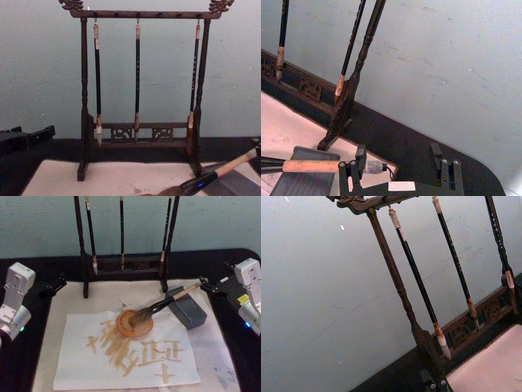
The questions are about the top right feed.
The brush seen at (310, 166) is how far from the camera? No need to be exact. Along the camera's viewing axis, the brush seen at (310, 166) is 0.18 m out.
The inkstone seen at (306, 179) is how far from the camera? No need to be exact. Along the camera's viewing axis, the inkstone seen at (306, 179) is 0.19 m out.
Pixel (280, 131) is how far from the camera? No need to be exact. Along the camera's viewing axis, pixel (280, 131) is 0.29 m out.
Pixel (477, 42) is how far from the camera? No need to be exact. Along the camera's viewing axis, pixel (477, 42) is 0.35 m out.
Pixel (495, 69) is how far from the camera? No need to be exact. Along the camera's viewing axis, pixel (495, 69) is 0.36 m out.
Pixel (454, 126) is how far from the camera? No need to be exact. Along the camera's viewing axis, pixel (454, 126) is 0.43 m out.
